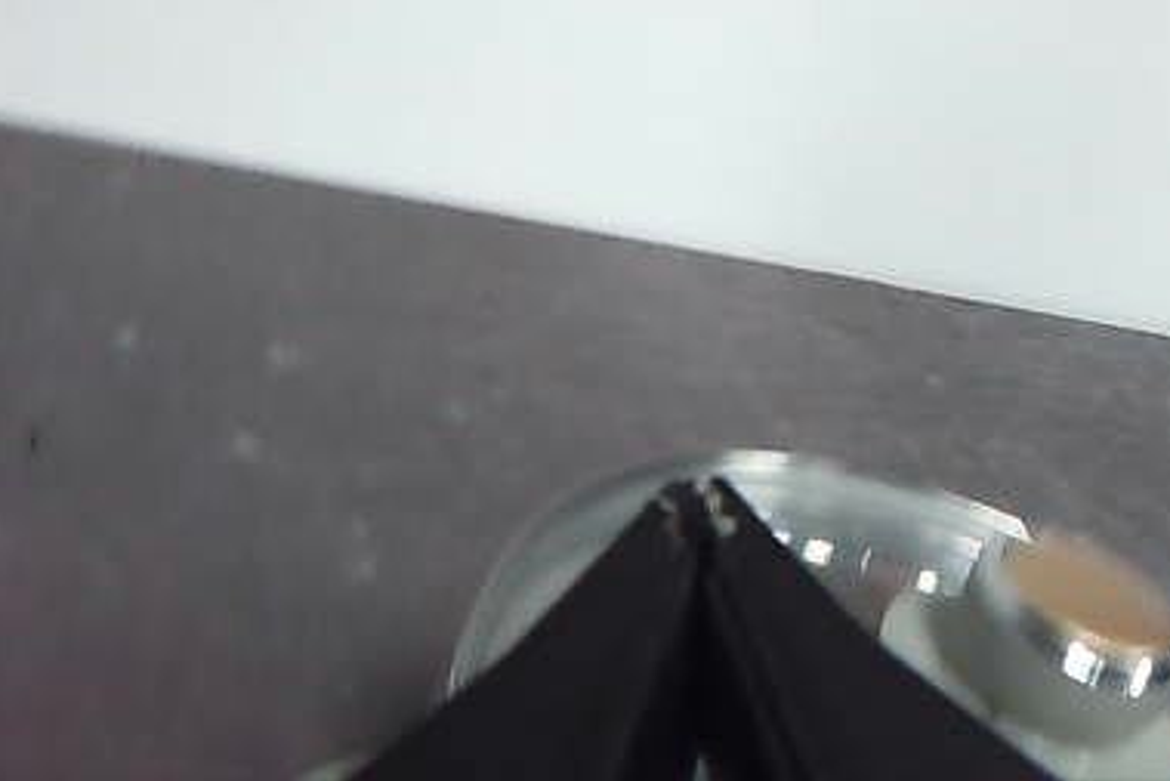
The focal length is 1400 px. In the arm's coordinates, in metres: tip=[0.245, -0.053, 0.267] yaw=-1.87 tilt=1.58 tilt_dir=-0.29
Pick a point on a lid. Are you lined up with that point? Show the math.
Lid: at (844, 523)
Spot straight below the gripper: below the picture
Error right in the picture ≈ 0.086 m
Error up in the picture ≈ 0.232 m
Picture right, in the arm's axes = (cos(yaw), sin(yaw)) = (cos(-1.87), sin(-1.87)) = (-0.295, -0.956)
Picture up, in the arm's axes = (-sin(yaw), cos(yaw)) = (0.956, -0.295)
Move = error right * picture right + error up * picture up = 0.086 * (-0.295, -0.956) + 0.232 * (0.956, -0.295) = (0.196, -0.151) m
Goal = tip + move = (0.245, -0.053) + (0.196, -0.151) = (0.441, -0.204) m
Length of the move = sqrt(0.196^2 + (-0.151)^2) = 0.247 m
Lined up (within 0.02 m)? 0.247 >= 0.02, so no
